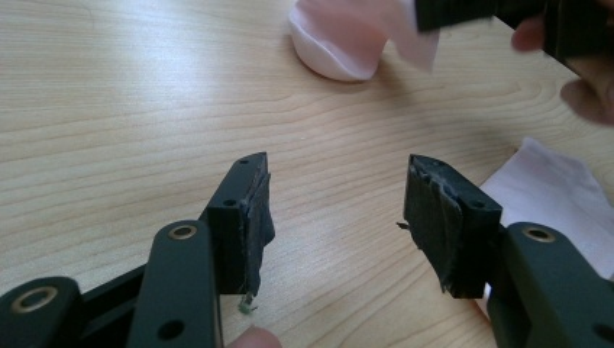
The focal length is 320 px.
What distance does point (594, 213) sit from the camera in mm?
215

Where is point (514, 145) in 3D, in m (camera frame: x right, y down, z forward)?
(0.164, -0.022, 0.246)

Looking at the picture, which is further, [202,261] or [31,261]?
[31,261]

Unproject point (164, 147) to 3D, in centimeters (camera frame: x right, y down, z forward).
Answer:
(-6.2, -1.2, 13.6)

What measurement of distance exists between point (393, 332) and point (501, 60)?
0.387m

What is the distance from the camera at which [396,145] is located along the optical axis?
0.192 m

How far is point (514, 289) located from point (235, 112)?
14.0cm

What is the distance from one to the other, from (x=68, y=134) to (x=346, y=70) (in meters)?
0.154

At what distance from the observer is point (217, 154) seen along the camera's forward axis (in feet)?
0.469

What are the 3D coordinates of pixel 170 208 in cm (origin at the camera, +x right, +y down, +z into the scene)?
(-5.2, 1.3, 11.9)

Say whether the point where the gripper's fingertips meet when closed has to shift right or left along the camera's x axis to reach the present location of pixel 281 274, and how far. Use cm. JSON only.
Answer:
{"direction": "left", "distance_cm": 1.9}

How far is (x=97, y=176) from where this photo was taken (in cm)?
11.8

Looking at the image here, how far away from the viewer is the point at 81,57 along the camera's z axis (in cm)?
15.4

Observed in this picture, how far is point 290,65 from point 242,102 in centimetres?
5.7

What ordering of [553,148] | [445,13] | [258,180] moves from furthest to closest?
[553,148] → [445,13] → [258,180]

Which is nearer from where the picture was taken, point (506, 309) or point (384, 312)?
point (506, 309)

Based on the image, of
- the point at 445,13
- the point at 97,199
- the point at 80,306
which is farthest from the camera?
the point at 445,13

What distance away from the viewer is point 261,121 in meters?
0.167

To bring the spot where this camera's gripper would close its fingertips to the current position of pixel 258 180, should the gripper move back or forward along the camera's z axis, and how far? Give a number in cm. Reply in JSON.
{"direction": "back", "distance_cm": 2.6}

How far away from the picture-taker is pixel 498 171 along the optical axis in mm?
208

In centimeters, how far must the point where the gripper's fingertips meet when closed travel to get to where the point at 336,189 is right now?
4.0

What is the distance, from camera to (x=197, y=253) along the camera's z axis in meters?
0.063

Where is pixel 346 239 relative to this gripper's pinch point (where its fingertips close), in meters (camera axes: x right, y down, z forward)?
(0.008, 0.021, 0.023)

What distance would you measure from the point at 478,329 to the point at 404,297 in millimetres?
34

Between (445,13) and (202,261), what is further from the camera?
(445,13)

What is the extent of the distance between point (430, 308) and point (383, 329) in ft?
0.085

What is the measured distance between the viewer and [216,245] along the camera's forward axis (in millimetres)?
73
